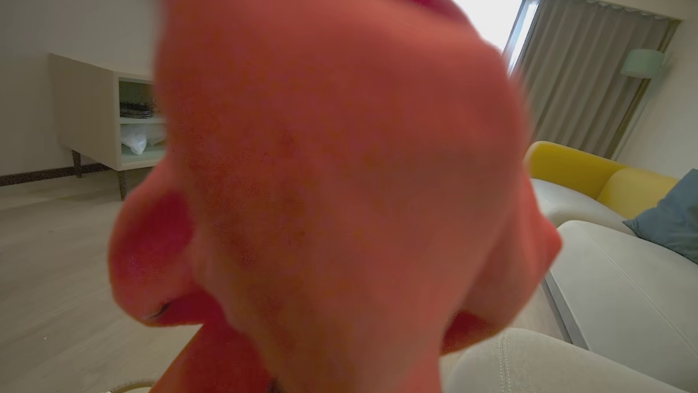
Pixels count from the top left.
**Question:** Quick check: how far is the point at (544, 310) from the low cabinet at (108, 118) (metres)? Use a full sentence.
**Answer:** The distance separating the point at (544, 310) and the low cabinet at (108, 118) is roughly 1.813 m.

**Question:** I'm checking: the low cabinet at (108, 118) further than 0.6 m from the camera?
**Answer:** Yes.

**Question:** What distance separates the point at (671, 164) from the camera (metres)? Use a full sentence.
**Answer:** The distance from the camera to the point at (671, 164) is 2.003 m.

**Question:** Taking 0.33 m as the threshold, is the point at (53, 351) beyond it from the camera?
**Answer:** Yes.

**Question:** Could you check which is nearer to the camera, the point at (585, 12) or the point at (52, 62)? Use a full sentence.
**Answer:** In this photo, of the point at (585, 12) and the point at (52, 62), the one closer to the camera is the point at (52, 62).

